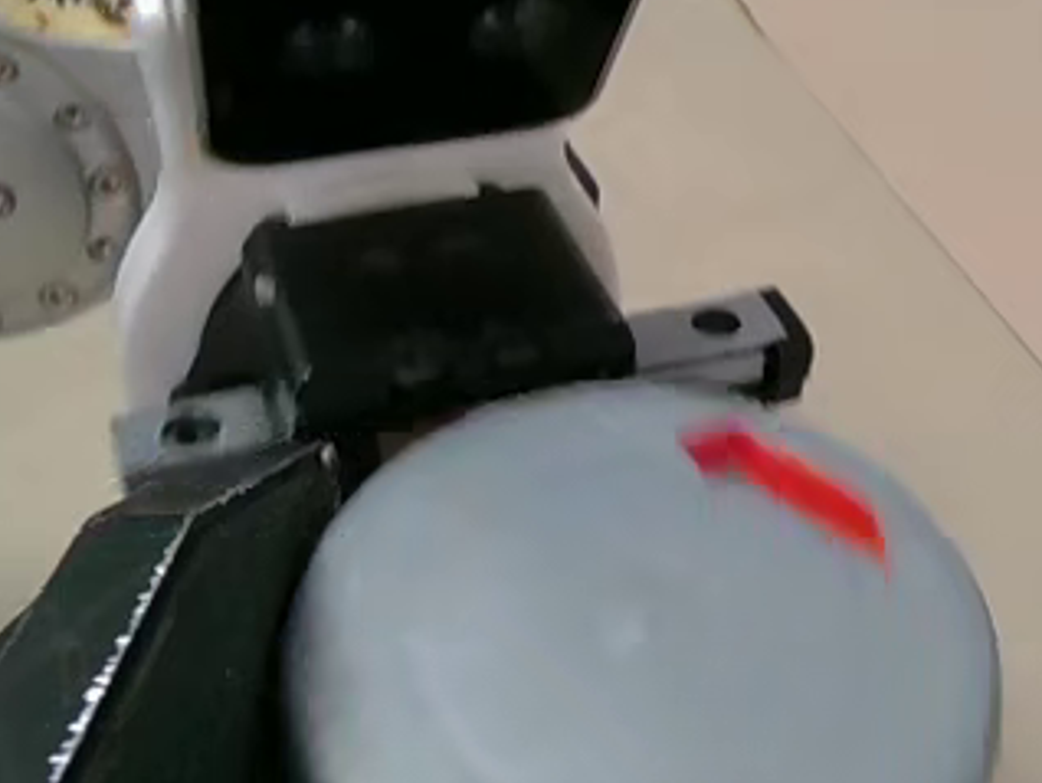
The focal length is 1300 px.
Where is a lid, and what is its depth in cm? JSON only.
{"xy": [640, 689], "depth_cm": 8.3}
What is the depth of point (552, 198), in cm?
15.2
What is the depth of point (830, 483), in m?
0.097
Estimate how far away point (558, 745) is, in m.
0.079
